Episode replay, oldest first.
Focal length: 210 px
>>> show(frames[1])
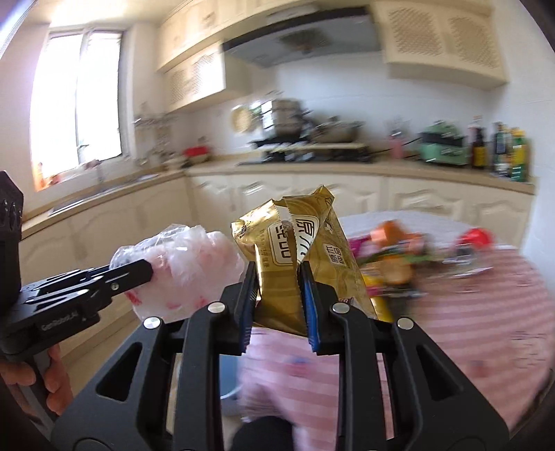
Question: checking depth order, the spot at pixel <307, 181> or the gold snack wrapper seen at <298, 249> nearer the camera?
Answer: the gold snack wrapper seen at <298, 249>

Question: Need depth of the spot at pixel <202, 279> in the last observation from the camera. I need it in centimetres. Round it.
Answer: about 15cm

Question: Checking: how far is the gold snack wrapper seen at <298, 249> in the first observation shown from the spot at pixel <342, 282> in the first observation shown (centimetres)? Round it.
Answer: about 4cm

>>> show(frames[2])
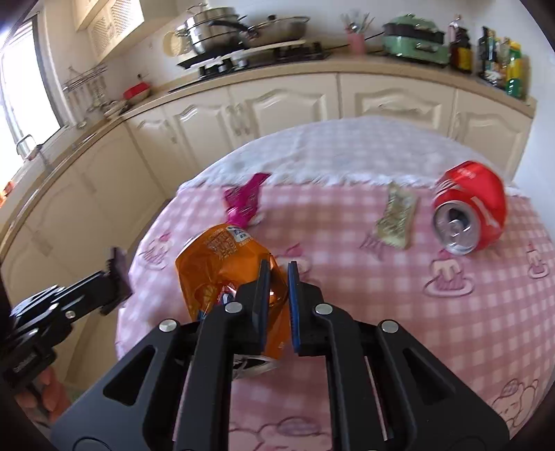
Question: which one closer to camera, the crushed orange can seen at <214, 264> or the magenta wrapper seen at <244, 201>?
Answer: the crushed orange can

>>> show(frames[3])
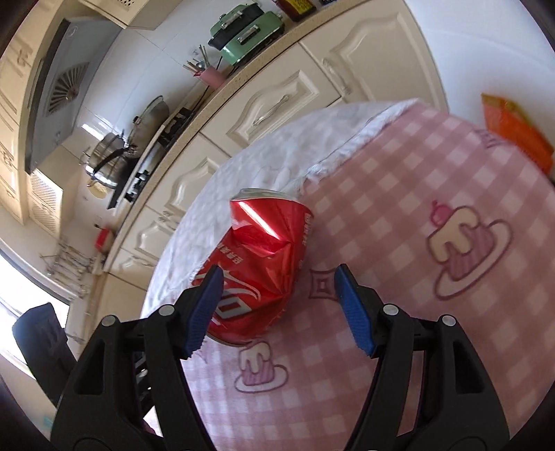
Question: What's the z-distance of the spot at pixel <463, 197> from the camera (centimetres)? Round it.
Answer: about 9cm

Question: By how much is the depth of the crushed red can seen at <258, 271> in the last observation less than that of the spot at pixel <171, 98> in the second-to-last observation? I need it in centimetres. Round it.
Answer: 68cm

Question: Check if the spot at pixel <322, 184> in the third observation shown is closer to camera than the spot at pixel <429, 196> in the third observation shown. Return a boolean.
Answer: false

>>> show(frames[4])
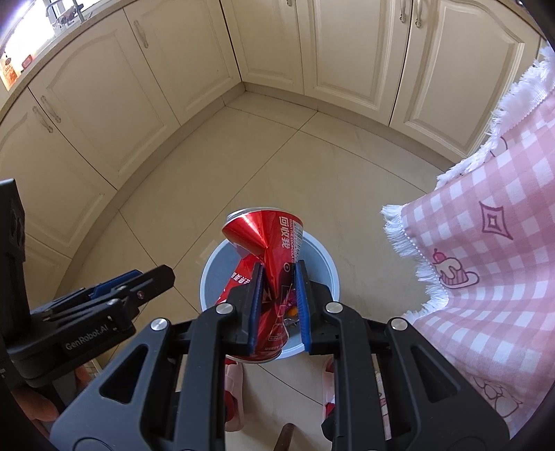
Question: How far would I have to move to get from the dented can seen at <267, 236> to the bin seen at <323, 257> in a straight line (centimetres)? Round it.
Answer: about 26cm

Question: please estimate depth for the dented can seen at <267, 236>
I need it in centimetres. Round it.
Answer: about 12cm

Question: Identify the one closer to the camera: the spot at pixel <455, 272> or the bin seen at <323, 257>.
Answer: the spot at pixel <455, 272>

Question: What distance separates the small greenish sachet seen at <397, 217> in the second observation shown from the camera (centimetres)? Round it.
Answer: about 19cm

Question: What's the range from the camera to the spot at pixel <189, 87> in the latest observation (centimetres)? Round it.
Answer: about 81cm

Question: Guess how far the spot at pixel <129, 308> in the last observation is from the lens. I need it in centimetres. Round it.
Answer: about 9cm

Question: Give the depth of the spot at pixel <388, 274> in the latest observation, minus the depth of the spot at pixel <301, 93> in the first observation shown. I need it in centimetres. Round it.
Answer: -82cm

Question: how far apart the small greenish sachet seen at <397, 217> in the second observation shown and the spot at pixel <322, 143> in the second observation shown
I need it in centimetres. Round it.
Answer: about 18cm

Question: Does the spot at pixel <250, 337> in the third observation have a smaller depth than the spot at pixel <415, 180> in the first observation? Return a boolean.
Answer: true

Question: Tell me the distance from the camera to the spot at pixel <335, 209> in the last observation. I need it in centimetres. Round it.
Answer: about 68cm

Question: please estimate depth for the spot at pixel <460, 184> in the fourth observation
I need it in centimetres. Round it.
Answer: about 11cm

